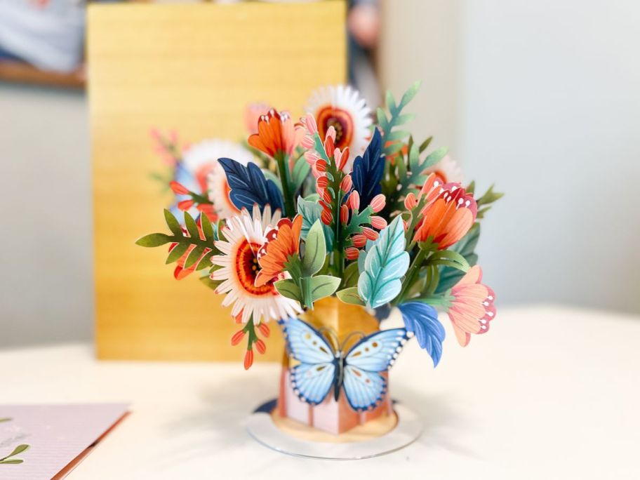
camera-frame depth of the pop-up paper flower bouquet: 52.4 cm.
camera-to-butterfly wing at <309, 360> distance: 54.7 cm.
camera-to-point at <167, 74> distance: 72.9 cm.
